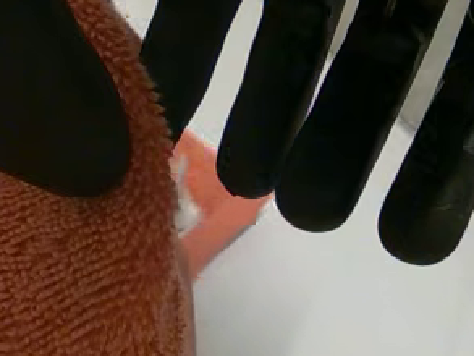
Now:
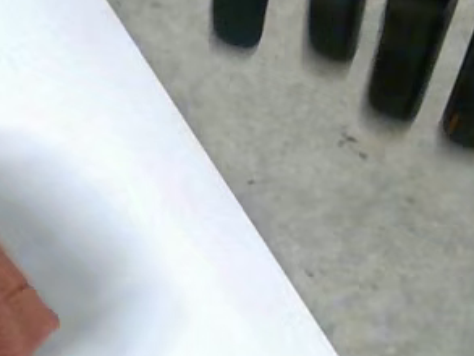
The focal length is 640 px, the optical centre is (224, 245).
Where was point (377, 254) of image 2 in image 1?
out of view
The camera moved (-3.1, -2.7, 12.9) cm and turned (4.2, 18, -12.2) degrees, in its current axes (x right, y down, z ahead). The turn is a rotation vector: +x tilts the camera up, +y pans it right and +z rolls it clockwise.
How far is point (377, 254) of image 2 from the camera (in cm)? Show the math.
Same point in image 1: out of view, so can't triangulate
Depth: about 55.1 cm
